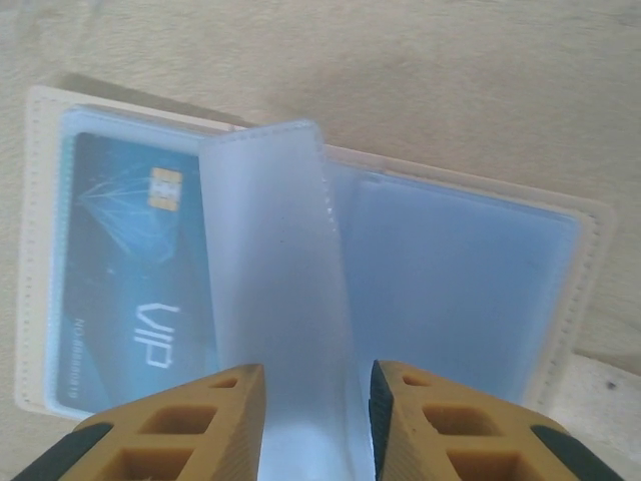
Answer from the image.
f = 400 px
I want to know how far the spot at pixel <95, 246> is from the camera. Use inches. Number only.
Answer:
4.7
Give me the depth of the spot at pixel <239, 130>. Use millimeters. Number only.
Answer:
110
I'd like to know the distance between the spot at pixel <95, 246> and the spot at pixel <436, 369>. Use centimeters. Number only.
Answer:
10.7
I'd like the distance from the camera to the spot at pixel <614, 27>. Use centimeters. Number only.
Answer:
9.4
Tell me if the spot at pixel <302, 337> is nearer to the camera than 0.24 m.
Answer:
yep
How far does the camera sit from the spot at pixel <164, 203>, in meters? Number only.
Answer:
0.114
